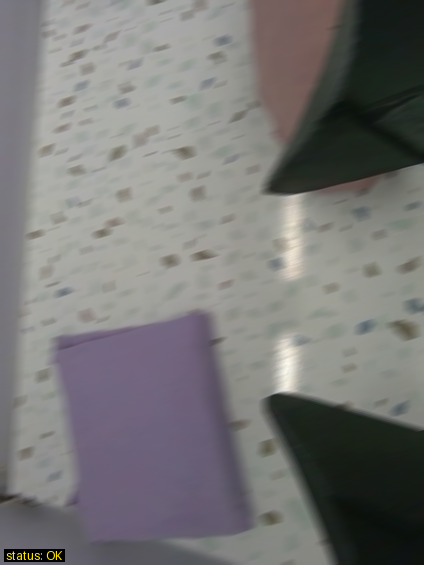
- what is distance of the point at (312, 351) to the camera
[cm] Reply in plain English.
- 37 cm or so.
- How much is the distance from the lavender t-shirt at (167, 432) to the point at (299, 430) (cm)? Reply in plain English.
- About 32 cm apart.
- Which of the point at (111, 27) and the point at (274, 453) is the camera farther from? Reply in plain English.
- The farther one is the point at (111, 27).
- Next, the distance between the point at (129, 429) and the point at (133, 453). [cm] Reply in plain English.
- My estimate is 3 cm.
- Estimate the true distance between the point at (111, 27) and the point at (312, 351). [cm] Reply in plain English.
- Looks like 52 cm.
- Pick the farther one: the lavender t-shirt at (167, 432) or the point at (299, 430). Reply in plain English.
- Looks like the lavender t-shirt at (167, 432).
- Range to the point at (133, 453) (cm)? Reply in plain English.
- 40 cm.
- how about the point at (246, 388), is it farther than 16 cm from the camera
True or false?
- True
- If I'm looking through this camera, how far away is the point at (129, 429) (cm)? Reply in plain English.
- Its depth is about 41 cm.
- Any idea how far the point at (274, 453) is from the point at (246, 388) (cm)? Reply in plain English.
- About 8 cm, straight-line.
